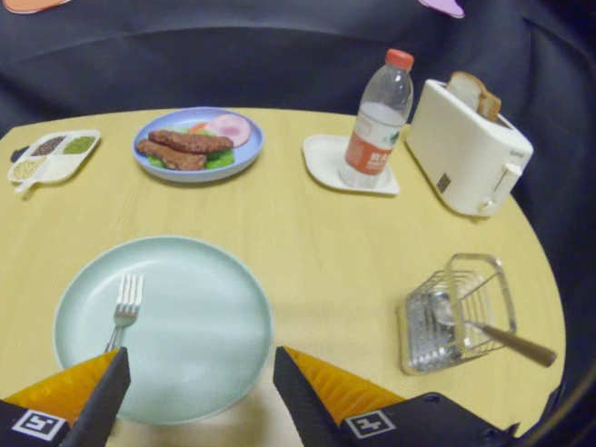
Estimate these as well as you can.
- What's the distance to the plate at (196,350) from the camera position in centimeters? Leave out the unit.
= 23
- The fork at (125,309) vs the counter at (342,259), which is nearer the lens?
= fork
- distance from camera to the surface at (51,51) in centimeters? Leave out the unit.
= 38
